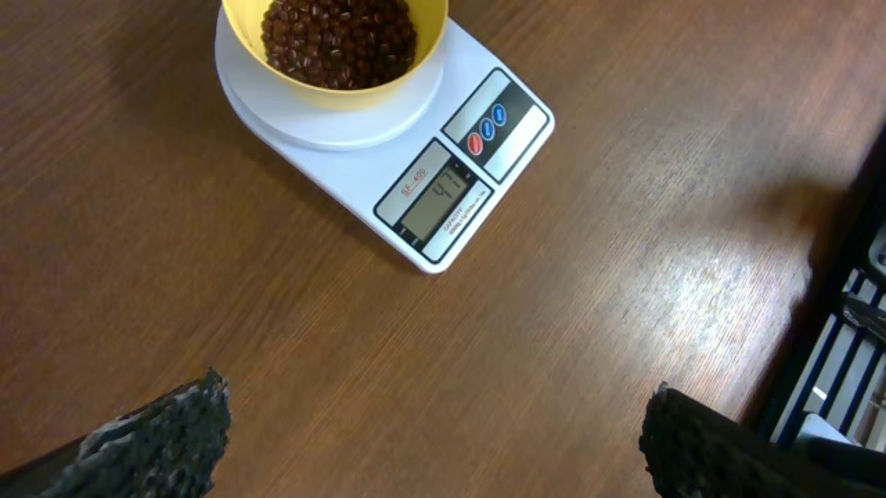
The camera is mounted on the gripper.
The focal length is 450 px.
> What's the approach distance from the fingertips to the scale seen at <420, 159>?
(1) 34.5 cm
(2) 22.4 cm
2
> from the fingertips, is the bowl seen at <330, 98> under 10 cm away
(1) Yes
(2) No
2
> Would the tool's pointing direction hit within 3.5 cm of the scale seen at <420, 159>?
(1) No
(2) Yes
2
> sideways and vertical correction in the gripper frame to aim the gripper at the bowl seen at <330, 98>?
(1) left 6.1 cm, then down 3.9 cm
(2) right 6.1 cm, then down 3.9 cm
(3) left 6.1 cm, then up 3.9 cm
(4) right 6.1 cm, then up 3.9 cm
3
